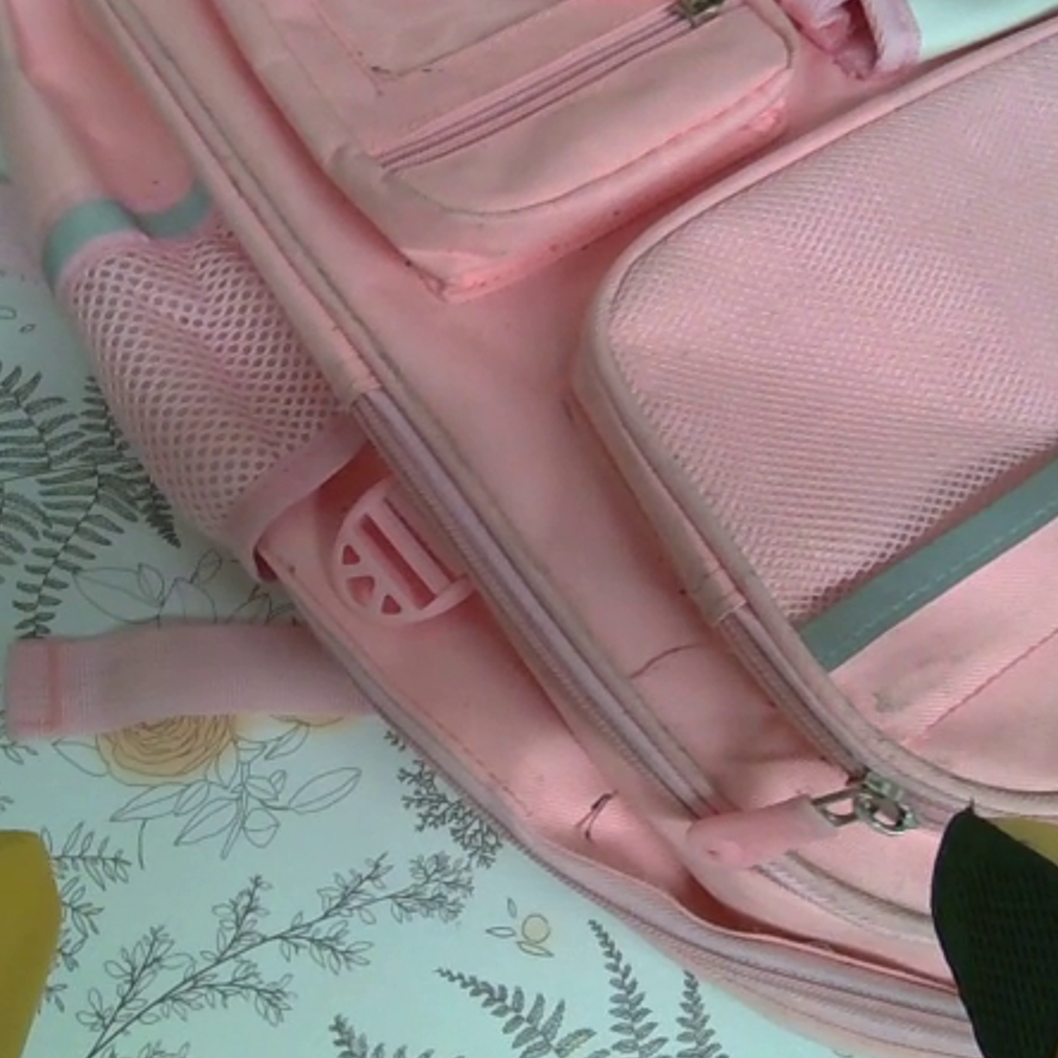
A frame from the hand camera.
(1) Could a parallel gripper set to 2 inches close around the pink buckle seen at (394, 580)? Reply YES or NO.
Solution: YES
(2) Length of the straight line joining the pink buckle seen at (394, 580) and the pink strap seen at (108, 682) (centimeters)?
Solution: 9.6 centimeters
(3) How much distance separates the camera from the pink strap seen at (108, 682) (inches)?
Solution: 9.8 inches
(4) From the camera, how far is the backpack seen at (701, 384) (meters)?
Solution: 0.183 meters
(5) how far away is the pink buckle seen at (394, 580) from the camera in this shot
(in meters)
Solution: 0.206 meters
